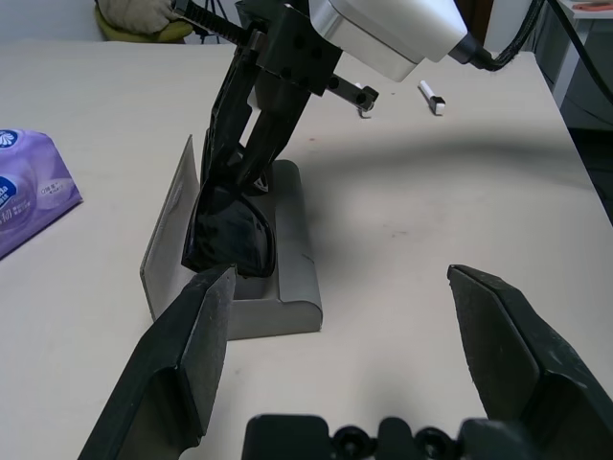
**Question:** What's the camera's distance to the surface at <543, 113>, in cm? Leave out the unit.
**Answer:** 41.3

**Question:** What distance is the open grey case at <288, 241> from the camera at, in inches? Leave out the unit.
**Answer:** 8.8

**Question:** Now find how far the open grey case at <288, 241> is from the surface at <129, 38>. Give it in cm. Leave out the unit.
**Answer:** 176.6

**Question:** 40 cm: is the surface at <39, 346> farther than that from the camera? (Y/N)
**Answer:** N

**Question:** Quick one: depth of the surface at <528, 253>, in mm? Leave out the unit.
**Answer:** 237

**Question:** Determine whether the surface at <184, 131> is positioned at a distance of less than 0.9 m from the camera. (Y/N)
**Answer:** Y

